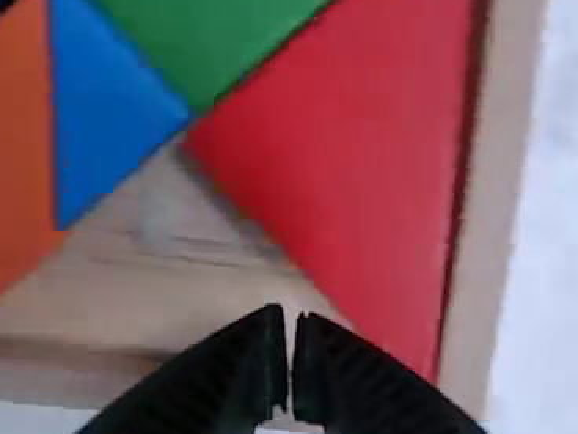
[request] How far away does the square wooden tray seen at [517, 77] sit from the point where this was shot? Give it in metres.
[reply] 0.130 m.
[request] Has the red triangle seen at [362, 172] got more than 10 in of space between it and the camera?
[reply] Nope.
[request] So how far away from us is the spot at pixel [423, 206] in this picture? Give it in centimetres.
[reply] 13.7 cm.
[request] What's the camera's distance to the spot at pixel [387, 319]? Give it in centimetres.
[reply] 14.4 cm.
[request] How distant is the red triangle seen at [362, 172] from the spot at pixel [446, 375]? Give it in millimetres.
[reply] 47 mm.
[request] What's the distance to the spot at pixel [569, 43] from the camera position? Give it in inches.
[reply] 5.2 in.
